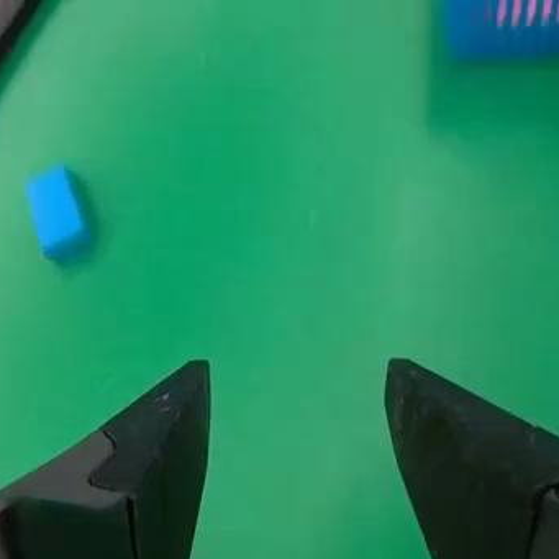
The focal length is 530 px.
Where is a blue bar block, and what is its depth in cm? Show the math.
Location: (56, 210)
Endpoints: (33, 220), (79, 207)
Span in pixels = √((79 − 33)² + (220 − 207)²) = 48 px
Actual span ≈ 3.2 cm
Distance = focal length × actual span ÷ span in pixels = 530 × 3.2 ÷ 48 = 35.3 cm
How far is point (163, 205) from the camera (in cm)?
33.6
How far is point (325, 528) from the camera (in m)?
0.236
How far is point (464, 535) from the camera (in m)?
0.076
